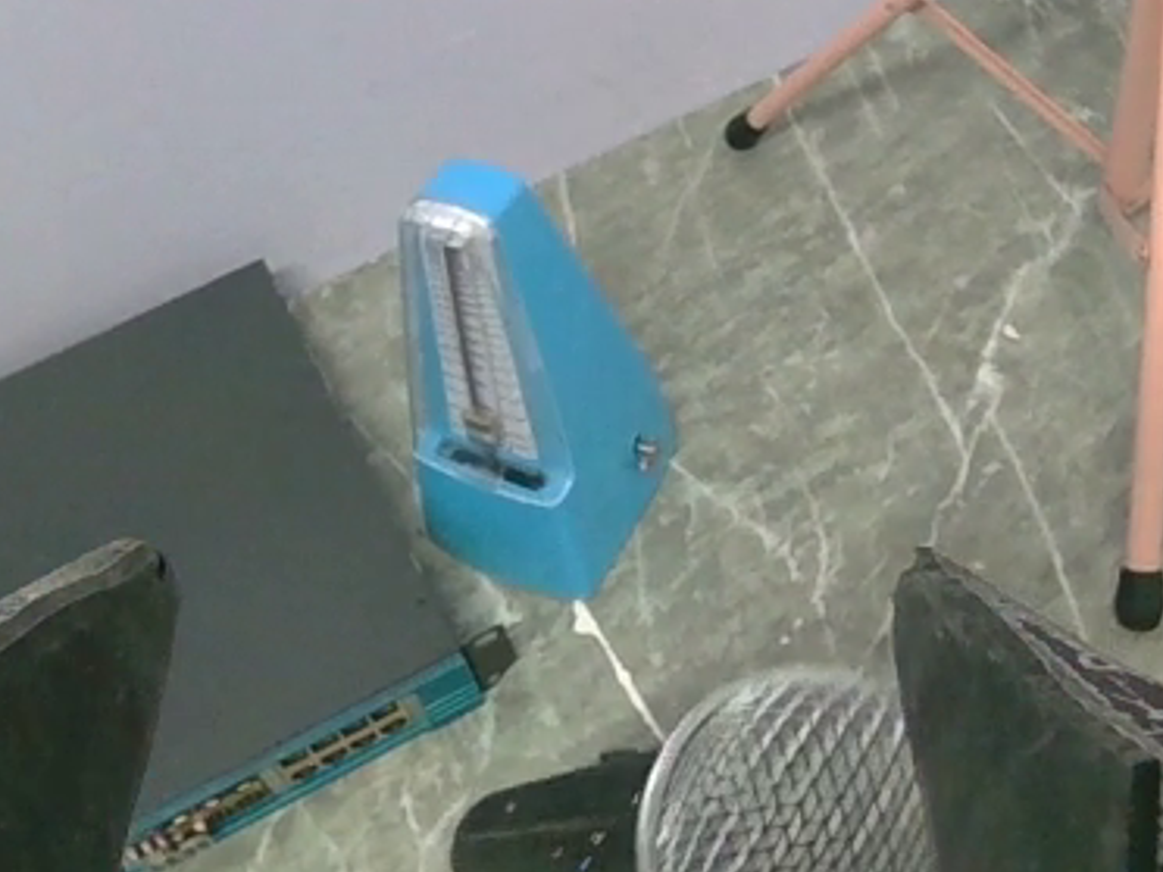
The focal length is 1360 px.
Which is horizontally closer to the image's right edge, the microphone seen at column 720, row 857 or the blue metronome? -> the microphone
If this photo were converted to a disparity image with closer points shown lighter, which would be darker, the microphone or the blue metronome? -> the blue metronome
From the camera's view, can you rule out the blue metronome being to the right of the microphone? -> yes
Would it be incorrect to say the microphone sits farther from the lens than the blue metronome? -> yes
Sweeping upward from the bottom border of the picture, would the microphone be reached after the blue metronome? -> no
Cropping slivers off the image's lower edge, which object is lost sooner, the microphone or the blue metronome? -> the microphone
